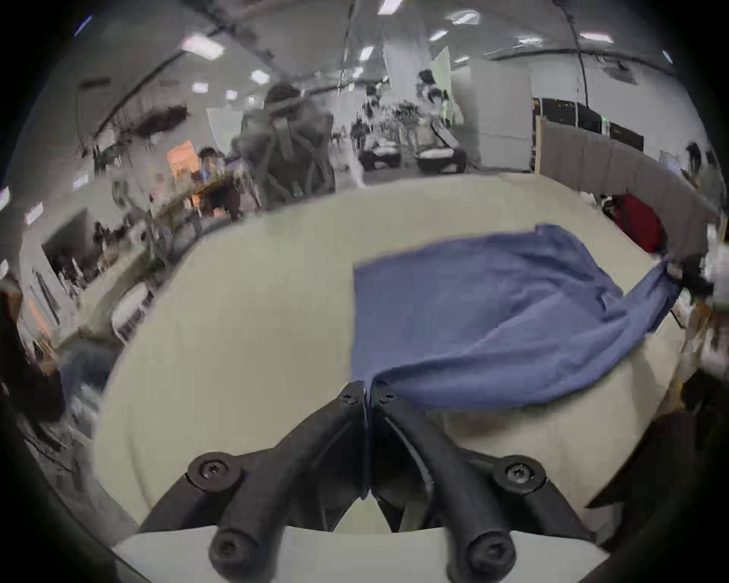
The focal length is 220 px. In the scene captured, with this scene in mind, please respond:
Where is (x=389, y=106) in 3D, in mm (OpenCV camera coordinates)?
(379, -2867, 2523)

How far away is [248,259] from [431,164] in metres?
2.763

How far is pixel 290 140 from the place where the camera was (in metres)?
0.791

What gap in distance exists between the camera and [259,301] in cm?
42.9

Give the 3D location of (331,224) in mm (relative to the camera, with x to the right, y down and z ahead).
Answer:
(-108, -218, 663)

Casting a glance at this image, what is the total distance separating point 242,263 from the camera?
58.3 cm

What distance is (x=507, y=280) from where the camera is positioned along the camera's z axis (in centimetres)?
33.8

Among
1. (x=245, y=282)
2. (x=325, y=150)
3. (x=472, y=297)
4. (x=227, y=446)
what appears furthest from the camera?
(x=325, y=150)

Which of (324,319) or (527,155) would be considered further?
(527,155)

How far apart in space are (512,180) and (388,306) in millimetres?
992

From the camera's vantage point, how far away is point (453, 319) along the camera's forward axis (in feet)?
1.008

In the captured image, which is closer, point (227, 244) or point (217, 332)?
point (217, 332)

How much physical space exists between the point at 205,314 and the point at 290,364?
1.012 ft

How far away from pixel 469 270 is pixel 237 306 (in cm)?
49.2

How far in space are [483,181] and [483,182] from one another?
1.6cm

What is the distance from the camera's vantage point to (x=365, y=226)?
23.70 inches

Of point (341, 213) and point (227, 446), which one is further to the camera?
point (341, 213)

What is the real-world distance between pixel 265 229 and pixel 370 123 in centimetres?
326.0

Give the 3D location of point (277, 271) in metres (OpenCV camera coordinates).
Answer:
(-0.217, -0.052, 0.507)

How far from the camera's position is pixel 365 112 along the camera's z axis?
8.749 ft

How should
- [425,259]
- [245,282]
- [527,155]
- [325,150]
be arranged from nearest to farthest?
[425,259] → [245,282] → [325,150] → [527,155]

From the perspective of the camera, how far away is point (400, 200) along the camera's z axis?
728 mm

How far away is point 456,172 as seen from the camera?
8.226ft
